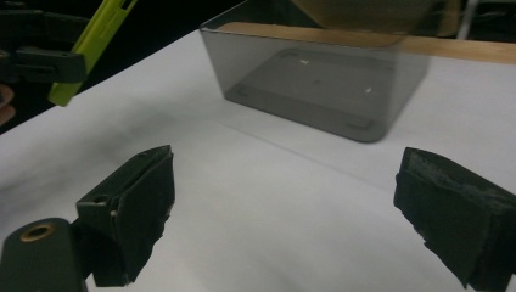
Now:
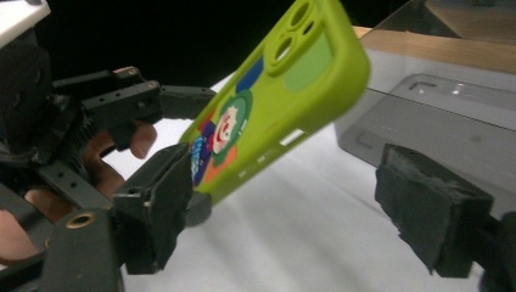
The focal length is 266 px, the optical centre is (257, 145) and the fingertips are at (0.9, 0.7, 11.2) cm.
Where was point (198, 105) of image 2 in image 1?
[78, 28]
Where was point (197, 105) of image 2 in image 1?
[77, 28]
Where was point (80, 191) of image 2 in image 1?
out of view
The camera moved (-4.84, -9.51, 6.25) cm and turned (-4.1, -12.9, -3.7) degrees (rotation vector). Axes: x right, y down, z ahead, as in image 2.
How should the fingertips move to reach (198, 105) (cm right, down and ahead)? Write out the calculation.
Match in image 1: (78, 28)
Lens distortion: small
With the camera's turn undone = (78, 28) rotated by (4.1, 12.9, 3.7) degrees = (158, 10)
Shift in y = 10 - 105 = -95 px
Pixels from centre = 10 - 145 = -135 px
Depth = (focal length × move down - pixels from centre × move ahead) / shift = (266 × (-9.51) - (-135) × 6.25) / (-95) = (-2529.66 - (-843.75)) / (-95) = -1685.91 / (-95) = 17.7 cm
Right of the camera = (x - centre x) × depth / focal length = (198 - 257) × 17.7 / 266 = -3.9 cm
Down from the camera = (y - centre y) × depth / focal length = (105 - 145) × 17.7 / 266 = -2.7 cm
From the fingertips = (right, down, depth) - fingertips = (-3.9, -2.7, 17.7) - (0.9, 0.7, 11.2) = (-4.8, -3.4, 6.5) cm
Between the fingers? no
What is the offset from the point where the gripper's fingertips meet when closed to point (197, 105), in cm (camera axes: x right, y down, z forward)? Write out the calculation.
Match in image 1: (77, 28)
Lens distortion: small
With the camera's turn undone = (77, 28) rotated by (4.1, 12.9, 3.7) degrees = (157, 10)
Shift in y = 10 - 105 = -95 px
Pixels from centre = 10 - 145 = -135 px
Depth = (focal length × move down - pixels from centre × move ahead) / shift = (266 × (-9.51) - (-135) × 6.25) / (-95) = (-2529.66 - (-843.75)) / (-95) = -1685.91 / (-95) = 17.7 cm
Right of the camera = (x - centre x) × depth / focal length = (197 - 257) × 17.7 / 266 = -4.0 cm
Down from the camera = (y - centre y) × depth / focal length = (105 - 145) × 17.7 / 266 = -2.7 cm
From the fingertips = (right, down, depth) - fingertips = (-4.0, -2.7, 17.7) - (0.9, 0.7, 11.2) = (-4.9, -3.4, 6.5) cm
Between the fingers? no
